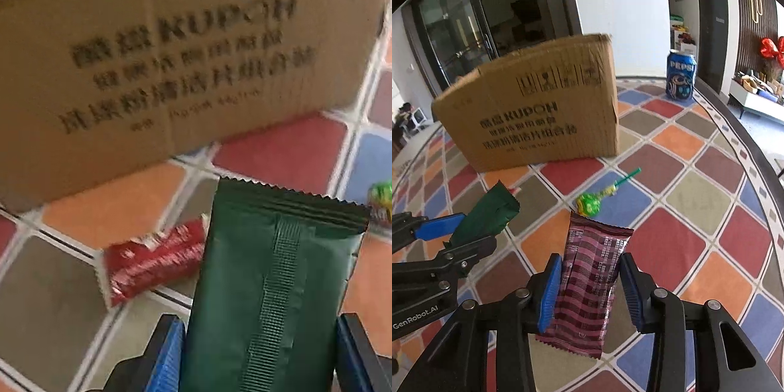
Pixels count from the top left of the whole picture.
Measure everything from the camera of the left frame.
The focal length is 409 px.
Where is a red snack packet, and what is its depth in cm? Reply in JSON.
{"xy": [150, 264], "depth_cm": 17.6}
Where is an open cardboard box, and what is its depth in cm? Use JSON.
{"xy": [156, 28], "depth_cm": 15.2}
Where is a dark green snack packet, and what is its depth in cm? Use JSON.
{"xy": [273, 314], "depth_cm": 11.6}
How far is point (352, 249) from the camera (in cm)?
12.6
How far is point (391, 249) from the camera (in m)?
0.203
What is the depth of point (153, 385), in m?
0.085
